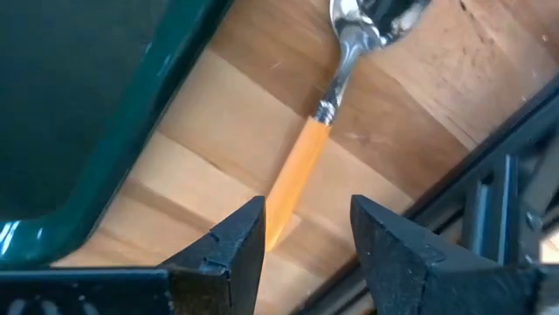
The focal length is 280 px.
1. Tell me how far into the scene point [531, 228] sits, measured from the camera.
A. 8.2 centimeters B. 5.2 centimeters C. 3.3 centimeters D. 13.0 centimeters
D
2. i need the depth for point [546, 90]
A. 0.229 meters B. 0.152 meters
B
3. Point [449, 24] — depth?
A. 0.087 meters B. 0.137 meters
B
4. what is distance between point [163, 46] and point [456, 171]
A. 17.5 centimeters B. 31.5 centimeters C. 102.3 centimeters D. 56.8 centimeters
A
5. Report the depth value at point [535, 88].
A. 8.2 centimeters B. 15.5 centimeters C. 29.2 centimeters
B
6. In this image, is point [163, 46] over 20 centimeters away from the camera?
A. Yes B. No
B
